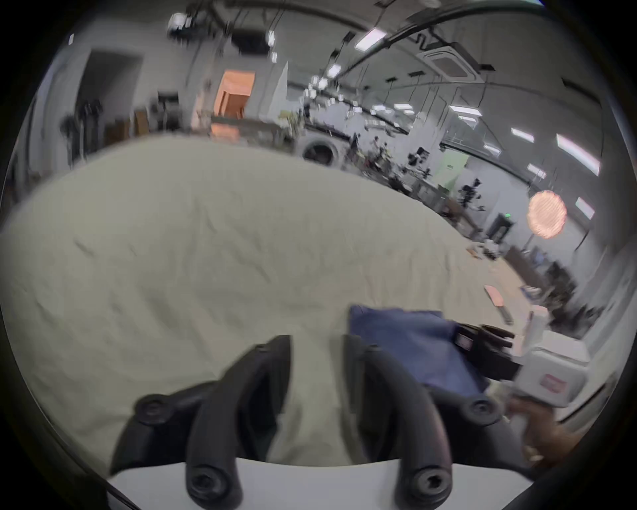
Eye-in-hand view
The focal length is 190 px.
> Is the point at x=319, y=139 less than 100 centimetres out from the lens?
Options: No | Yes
No
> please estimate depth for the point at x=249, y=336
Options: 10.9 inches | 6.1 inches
6.1 inches
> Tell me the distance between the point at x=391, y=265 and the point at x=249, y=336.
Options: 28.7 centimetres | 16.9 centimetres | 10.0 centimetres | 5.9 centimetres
28.7 centimetres
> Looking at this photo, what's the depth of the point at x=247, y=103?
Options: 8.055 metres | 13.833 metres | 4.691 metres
4.691 metres
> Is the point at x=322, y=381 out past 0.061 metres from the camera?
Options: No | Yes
Yes
